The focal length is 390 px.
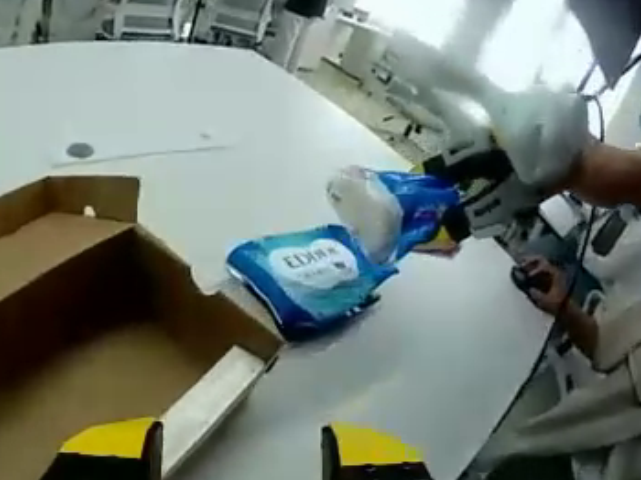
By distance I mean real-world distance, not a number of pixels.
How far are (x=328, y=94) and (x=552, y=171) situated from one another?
3426 mm

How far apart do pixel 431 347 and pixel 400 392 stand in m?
0.093

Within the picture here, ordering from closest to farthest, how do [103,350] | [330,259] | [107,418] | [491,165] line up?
1. [107,418]
2. [103,350]
3. [491,165]
4. [330,259]

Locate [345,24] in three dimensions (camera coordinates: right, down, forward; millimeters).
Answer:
(375, -2376, 3829)

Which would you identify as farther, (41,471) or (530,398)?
(530,398)

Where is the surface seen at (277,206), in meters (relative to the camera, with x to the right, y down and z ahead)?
(-0.059, -0.047, 0.532)

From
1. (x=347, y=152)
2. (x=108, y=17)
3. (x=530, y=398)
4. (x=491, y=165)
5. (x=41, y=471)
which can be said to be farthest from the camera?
(x=108, y=17)

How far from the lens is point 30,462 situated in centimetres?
17.9

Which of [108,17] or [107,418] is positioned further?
[108,17]

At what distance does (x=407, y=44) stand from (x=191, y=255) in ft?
13.897

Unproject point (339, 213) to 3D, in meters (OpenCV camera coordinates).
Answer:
(0.017, -0.022, 0.327)

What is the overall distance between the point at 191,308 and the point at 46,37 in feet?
9.723

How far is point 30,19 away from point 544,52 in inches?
181.69

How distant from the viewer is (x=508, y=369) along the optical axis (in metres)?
0.479

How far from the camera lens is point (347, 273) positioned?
1.354ft

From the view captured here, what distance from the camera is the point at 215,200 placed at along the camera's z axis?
1.593 ft

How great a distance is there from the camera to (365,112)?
337.7 centimetres

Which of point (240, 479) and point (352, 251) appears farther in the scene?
point (352, 251)

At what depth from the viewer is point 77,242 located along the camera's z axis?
0.828 ft

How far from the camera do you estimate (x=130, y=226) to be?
10.82 inches

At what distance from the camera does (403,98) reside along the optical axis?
9.119 feet

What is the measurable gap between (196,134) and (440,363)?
502mm

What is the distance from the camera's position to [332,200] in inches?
13.07
